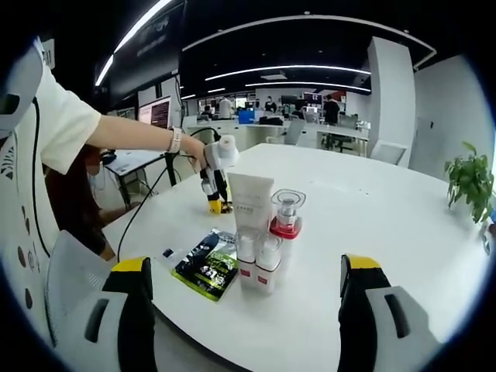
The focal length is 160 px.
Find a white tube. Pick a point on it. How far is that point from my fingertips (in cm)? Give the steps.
Where the fingertips would meet: at (259, 253), depth ≈ 12.8 cm
White tube: at (250, 190), depth ≈ 20.1 cm
Ahead = object depth - fingertip depth = 20.1 - 12.8 = 7.3 cm
Right of the fingertips ≈ -0.5 cm
Down from the fingertips ≈ -5.1 cm
Total distance = √(ahead² + right² + down²) = √(7.3² + (-0.5)² + (-5.1)²) = 8.9 cm
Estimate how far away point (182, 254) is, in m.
0.312
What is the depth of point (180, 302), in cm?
21.0
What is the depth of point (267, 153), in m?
0.985
